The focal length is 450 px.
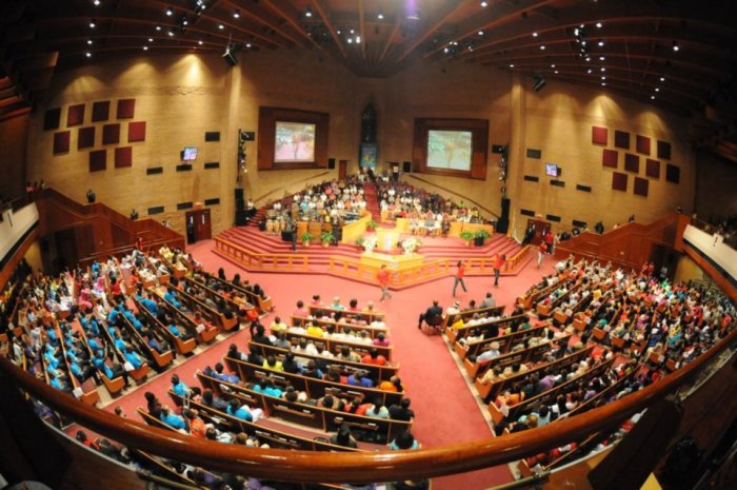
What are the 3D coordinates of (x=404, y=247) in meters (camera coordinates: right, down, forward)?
(1.42, 0.08, 17.45)

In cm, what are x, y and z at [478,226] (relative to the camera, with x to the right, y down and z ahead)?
(516, -89, 2091)

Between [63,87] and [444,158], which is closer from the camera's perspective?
[63,87]

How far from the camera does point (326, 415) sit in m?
7.60

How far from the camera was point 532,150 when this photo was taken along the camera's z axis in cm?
2342

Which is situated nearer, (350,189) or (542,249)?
(542,249)

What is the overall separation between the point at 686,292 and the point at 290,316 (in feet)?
42.5

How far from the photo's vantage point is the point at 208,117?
21078 millimetres

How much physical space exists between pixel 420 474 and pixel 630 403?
807 mm

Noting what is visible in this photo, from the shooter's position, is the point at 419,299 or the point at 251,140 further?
the point at 251,140

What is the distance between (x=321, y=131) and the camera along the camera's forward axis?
25422mm

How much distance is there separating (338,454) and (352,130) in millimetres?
27021

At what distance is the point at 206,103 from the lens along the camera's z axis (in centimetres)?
2088

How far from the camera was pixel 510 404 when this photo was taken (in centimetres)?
795

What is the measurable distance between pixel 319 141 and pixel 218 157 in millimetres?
6021

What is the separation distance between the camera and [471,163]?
25.0 metres

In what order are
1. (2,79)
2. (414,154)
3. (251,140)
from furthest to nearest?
1. (414,154)
2. (251,140)
3. (2,79)

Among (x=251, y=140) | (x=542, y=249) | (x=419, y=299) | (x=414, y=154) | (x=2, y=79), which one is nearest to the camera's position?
(x=2, y=79)

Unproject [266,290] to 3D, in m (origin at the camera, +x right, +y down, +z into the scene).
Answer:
(-3.33, 1.48, 14.62)

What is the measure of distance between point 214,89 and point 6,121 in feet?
26.7

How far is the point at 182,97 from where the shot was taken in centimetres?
2009

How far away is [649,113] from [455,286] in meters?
12.9

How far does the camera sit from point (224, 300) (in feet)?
39.1
